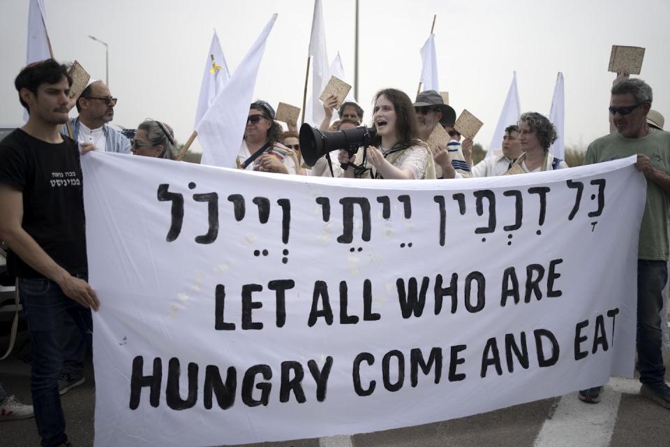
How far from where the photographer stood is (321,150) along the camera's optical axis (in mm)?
3164

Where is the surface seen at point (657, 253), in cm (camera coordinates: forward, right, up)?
(351, 193, -18)

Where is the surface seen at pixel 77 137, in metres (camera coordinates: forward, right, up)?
(4.65, -2.04, 0.68)

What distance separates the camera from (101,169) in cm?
269

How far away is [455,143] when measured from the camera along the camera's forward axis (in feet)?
17.6

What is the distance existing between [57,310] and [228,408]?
0.92 metres

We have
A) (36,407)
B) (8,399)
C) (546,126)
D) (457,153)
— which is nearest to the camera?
(36,407)

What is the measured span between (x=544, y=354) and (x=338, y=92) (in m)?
2.83

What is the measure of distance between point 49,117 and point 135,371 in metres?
1.23

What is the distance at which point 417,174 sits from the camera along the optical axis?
3.33 meters

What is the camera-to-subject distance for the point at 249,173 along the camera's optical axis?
2.82 m

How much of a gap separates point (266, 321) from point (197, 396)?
46cm

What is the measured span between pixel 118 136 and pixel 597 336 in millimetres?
3955

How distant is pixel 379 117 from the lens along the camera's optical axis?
3.46 meters

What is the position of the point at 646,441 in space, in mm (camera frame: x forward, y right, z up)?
(3051, 1617, -1132)

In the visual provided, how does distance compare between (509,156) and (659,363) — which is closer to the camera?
(659,363)

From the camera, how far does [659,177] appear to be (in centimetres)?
344

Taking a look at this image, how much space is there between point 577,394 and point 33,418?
10.9ft

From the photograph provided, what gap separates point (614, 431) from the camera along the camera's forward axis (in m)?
3.18

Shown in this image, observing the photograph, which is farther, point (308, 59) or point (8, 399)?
point (308, 59)

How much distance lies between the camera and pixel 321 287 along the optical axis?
2877 mm

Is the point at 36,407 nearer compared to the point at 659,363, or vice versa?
the point at 36,407

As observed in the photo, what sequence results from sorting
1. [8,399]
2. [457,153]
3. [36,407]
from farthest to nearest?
[457,153], [8,399], [36,407]
